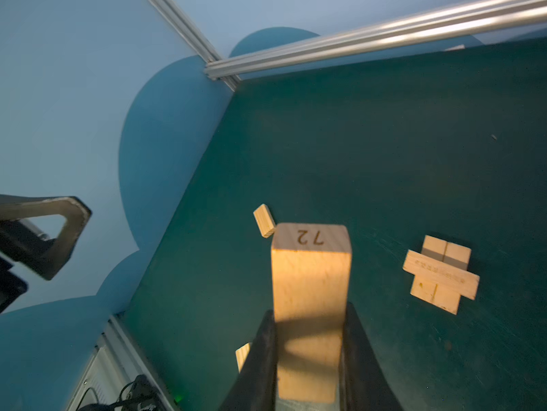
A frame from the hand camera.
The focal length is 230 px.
The spot at (82, 389) appears at a camera distance of 25 inches.
From the lens, the spot at (343, 163) is about 16 inches away.
The actual distance between the spot at (507, 149) and the spot at (207, 146) is close to 27 inches.
The spot at (335, 160) has a depth from the camera of 17 inches.
The distance separating the spot at (335, 160) and the spot at (82, 389) is roughly 30 inches.
